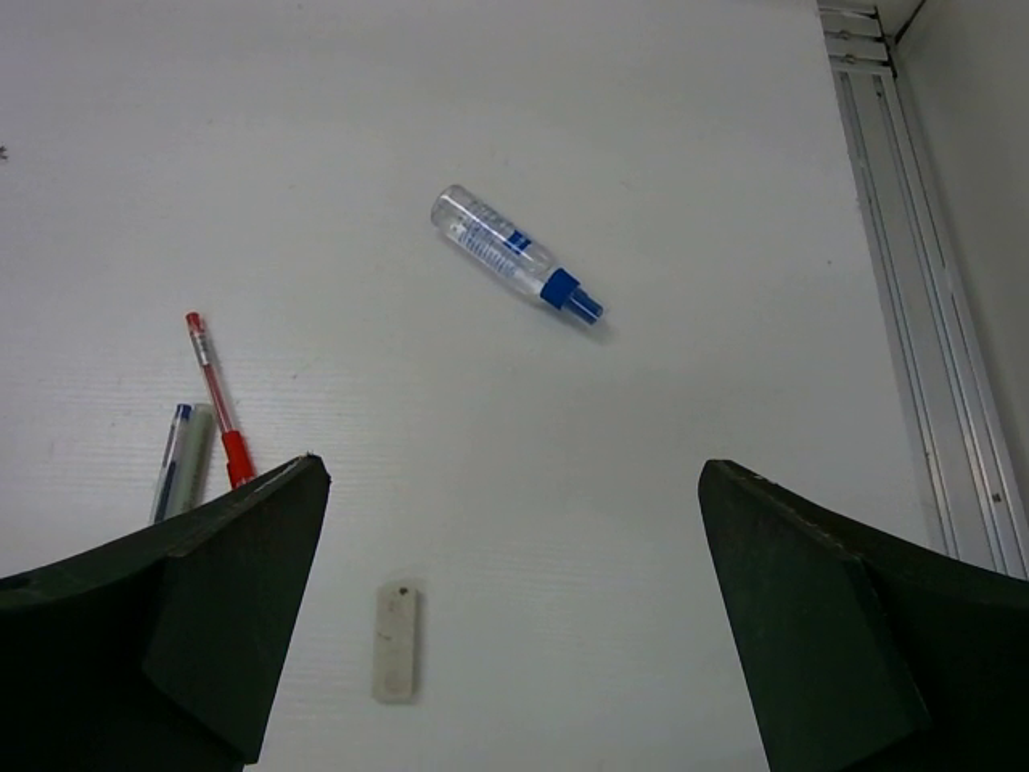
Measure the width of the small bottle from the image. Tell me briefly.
Just about 0.031 meters.
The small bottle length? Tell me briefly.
About 0.127 meters.
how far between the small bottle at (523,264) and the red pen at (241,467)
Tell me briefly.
approx 0.203 meters
